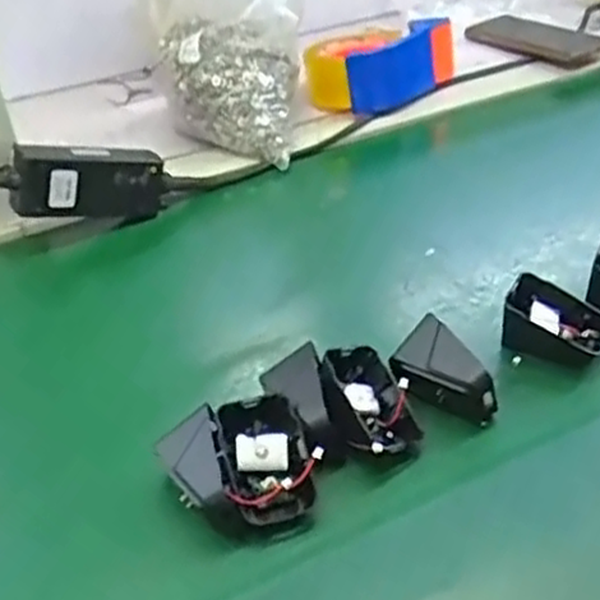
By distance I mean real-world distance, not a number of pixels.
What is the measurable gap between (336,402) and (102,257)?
0.319m

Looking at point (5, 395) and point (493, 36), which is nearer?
point (5, 395)

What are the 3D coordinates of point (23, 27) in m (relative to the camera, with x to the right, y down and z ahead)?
(-0.318, -0.314, 0.976)

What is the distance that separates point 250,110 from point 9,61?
0.398 meters

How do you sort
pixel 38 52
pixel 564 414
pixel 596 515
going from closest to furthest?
pixel 596 515 → pixel 564 414 → pixel 38 52

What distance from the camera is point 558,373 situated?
1.741 feet

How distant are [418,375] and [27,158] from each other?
0.344m

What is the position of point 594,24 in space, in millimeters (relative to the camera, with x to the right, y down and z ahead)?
(360, -336, 992)

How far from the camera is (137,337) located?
0.714 meters

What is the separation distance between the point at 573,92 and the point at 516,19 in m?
0.171

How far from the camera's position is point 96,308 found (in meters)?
0.705

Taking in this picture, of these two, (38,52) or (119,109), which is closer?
(119,109)

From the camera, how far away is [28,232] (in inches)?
27.18

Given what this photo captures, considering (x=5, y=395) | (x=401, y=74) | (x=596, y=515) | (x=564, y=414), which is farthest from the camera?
(x=401, y=74)

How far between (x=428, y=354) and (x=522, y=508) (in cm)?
10.5

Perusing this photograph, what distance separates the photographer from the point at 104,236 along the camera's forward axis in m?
0.702

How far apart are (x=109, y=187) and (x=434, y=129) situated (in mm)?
382

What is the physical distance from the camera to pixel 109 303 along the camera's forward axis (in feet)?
2.320

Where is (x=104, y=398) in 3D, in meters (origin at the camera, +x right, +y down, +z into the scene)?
(-0.166, 0.084, 0.707)

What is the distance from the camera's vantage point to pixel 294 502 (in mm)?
454

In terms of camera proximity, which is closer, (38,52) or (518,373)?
(518,373)

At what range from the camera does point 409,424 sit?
48.1 centimetres

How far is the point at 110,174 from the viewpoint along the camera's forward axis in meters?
0.673
